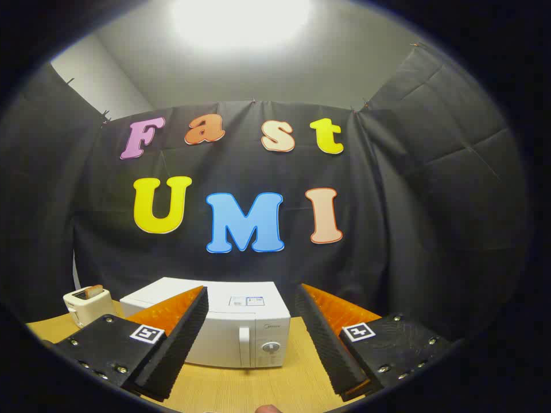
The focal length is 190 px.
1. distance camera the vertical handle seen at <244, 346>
280 mm
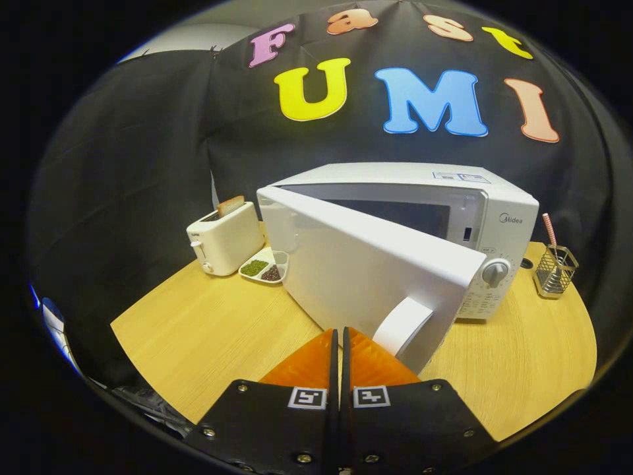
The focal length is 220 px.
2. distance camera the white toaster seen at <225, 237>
540 mm
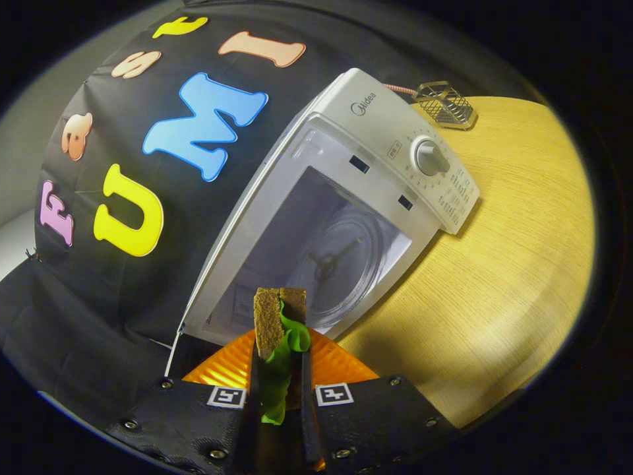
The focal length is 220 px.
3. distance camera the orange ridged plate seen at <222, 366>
81 mm
